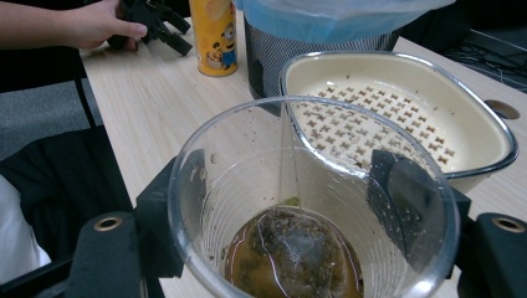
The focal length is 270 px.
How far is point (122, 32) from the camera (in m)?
0.416
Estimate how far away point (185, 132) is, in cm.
34.1
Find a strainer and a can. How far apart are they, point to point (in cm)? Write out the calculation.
Strainer: pixel (392, 83), depth ≈ 24.4 cm
Can: pixel (214, 58), depth ≈ 41.0 cm
Offset across the image ≈ 20.7 cm
Depth offset = 41.0 − 24.4 = 16.6 cm
Total distance = √(offset across the image² + depth offset²) = √(20.7² + 16.6²) = 26.5 cm
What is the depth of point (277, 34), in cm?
26.6
